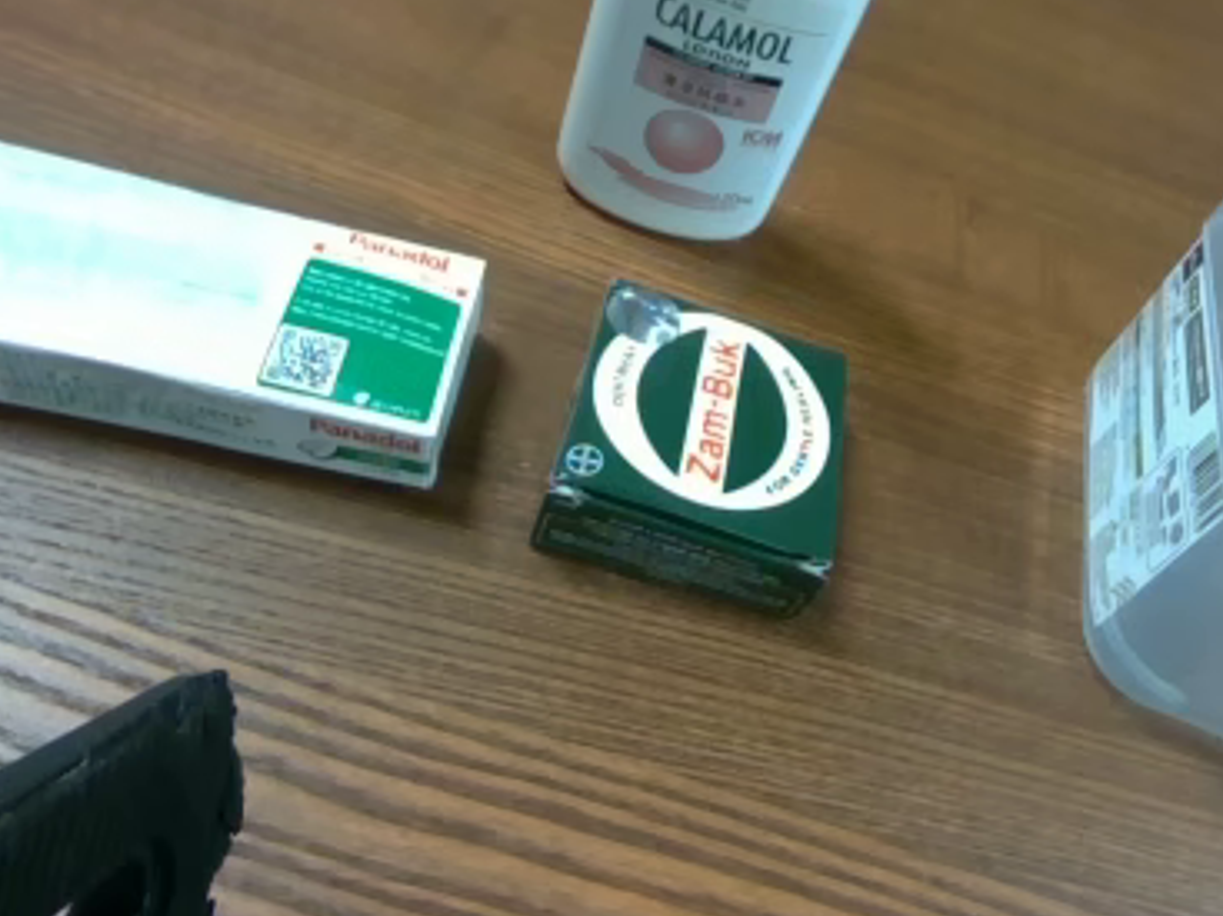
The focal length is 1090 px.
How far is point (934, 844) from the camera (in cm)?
22.4
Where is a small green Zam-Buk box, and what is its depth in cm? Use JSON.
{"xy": [701, 464], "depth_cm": 23.2}
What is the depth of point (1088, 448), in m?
0.31
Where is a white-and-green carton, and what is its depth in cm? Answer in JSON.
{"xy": [24, 278], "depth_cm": 20.8}
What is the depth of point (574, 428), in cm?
22.8
